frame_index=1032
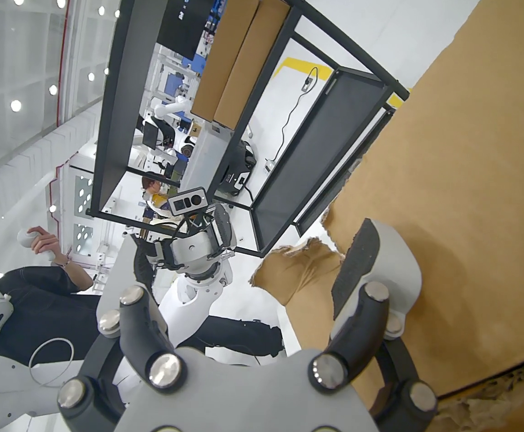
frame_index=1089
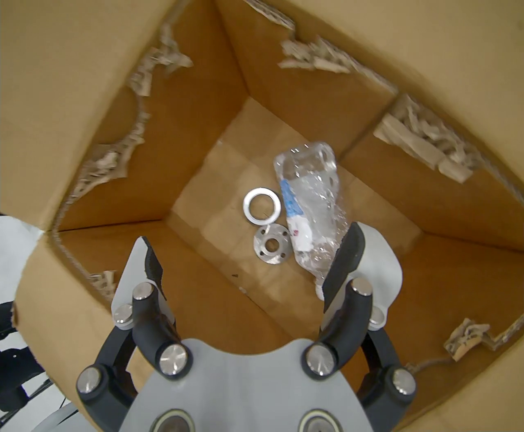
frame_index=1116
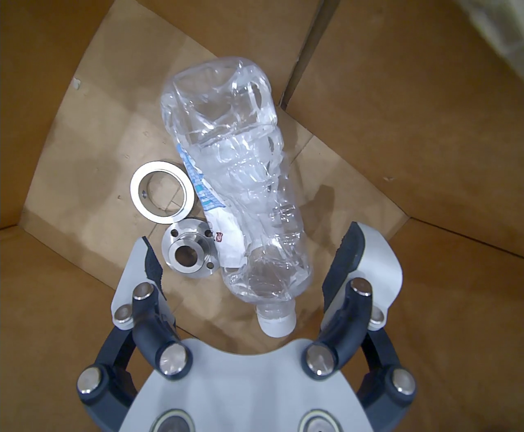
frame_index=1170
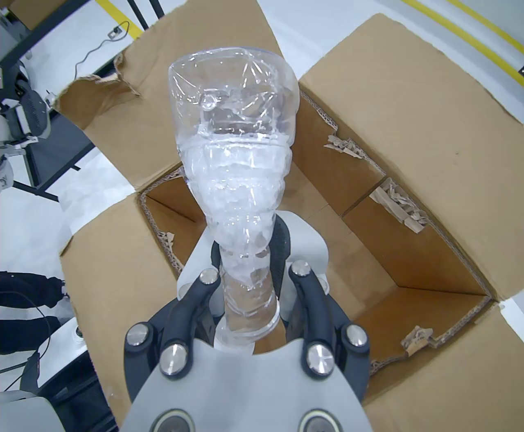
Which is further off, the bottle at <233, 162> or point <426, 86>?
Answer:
point <426, 86>
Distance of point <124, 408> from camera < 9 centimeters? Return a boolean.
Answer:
false
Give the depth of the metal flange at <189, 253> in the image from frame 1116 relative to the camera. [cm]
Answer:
approx. 17.9 centimeters
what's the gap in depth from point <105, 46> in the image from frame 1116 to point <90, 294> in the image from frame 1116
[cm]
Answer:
approx. 3.5 centimeters
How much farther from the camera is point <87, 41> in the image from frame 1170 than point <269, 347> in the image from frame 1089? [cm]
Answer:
138.8 centimeters
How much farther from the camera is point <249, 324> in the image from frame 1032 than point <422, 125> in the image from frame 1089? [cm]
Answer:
87.8 centimeters
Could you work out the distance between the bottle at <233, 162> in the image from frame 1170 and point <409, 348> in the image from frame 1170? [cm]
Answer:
approx. 21.8 centimeters
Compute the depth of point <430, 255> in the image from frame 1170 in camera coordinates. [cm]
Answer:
approx. 19.9 centimeters
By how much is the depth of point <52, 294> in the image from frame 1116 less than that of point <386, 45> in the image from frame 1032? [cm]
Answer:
103.1 centimeters
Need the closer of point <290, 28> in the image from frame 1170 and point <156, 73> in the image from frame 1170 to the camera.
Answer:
point <156, 73> in the image from frame 1170
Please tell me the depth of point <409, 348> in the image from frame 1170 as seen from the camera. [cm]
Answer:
approx. 16.4 centimeters
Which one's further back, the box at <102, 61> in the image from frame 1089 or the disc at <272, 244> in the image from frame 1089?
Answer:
the disc
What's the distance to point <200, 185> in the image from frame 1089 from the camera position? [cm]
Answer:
approx. 29.8 centimeters
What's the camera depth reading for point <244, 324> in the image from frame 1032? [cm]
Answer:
approx. 96.6 centimeters
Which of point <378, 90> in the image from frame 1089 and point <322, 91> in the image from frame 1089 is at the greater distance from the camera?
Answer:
point <322, 91> in the image from frame 1089
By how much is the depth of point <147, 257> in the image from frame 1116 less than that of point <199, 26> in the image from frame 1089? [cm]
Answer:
3.7 centimeters
